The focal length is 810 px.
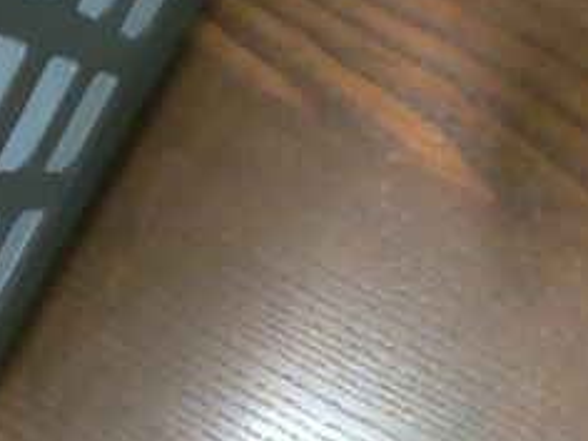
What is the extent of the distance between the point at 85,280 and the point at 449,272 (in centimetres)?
10.8

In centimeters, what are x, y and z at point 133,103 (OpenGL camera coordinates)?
(-4.2, 3.2, -23.7)

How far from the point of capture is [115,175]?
0.257m

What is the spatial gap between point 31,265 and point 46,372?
4.5 centimetres

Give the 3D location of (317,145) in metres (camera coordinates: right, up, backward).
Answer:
(0.008, 0.022, -0.241)

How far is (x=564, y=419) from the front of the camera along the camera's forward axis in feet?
0.724

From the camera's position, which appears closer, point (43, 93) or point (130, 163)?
point (43, 93)

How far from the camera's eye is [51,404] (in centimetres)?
26.0

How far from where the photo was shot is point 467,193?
230 mm

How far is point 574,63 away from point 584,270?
60 millimetres

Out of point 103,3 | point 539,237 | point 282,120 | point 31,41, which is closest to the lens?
point 31,41

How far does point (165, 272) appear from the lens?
0.252 m

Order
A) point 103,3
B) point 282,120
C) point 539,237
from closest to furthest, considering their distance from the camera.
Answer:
point 103,3 → point 539,237 → point 282,120

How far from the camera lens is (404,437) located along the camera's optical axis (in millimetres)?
232

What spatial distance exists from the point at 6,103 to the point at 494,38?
0.130 metres

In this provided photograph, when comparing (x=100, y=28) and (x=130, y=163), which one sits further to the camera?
(x=130, y=163)

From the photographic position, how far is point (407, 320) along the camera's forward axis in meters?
0.233

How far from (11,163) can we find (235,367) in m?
0.092

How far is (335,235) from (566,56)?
0.085m

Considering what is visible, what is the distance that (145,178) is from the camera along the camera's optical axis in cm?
25.4

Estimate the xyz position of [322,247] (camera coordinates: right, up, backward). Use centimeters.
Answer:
(0.9, -0.8, -24.0)

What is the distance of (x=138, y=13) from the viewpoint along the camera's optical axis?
0.206 meters

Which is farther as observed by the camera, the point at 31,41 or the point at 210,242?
the point at 210,242
